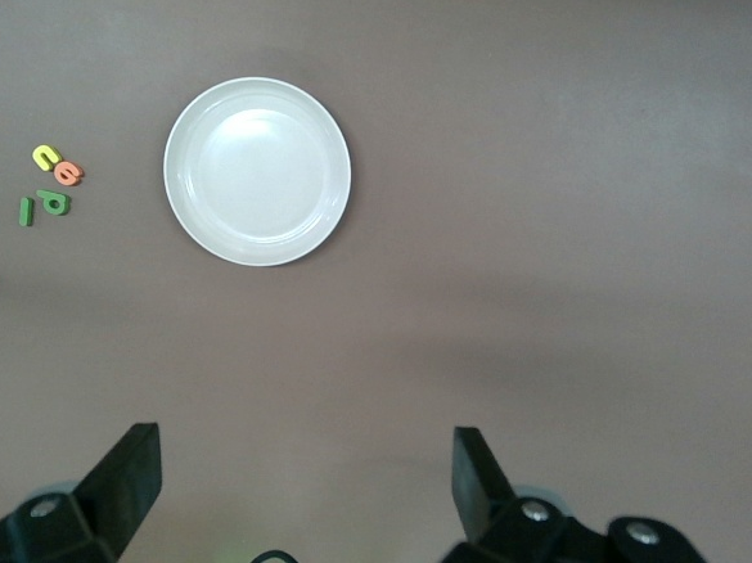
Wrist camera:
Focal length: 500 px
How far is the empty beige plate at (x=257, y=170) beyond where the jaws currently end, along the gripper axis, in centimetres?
I'd say 39.9 cm.
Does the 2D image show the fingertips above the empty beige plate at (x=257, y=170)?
No.
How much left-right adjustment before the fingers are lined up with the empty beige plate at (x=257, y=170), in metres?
From here, 0.080 m to the left.
